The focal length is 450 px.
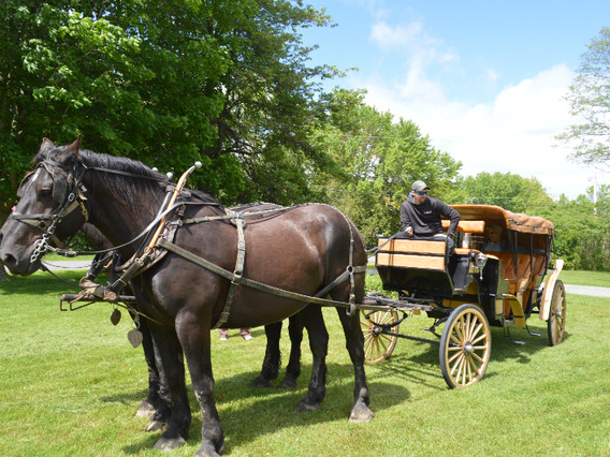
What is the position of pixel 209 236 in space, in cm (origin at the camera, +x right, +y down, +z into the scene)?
(-82, 7, 384)

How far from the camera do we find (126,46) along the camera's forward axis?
11.4 metres

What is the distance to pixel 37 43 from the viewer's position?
11.3 meters

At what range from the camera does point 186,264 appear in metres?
3.66

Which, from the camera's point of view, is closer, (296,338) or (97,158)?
(97,158)

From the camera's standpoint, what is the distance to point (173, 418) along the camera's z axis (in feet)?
13.3

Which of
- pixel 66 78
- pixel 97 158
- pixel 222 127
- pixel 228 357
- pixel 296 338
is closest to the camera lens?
pixel 97 158

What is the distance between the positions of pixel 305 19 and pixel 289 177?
7.48 meters

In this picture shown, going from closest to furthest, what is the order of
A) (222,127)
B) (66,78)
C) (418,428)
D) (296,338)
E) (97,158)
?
(97,158) → (418,428) → (296,338) → (66,78) → (222,127)

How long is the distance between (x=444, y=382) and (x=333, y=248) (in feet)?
8.92

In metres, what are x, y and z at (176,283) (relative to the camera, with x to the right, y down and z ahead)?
(-1.04, 0.45, 3.61)

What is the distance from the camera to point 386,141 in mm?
42437

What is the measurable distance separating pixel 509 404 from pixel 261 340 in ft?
14.7

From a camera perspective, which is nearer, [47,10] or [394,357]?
[394,357]

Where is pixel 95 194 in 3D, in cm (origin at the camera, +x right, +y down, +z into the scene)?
(-170, -27, 361)

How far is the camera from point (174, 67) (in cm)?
1409

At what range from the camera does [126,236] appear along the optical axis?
3697 millimetres

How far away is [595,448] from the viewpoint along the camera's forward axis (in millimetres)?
3990

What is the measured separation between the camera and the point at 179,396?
408 centimetres

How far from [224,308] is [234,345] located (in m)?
4.16

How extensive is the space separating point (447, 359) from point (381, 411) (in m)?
1.15

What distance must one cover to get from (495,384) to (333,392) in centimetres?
213

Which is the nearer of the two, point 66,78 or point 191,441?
point 191,441
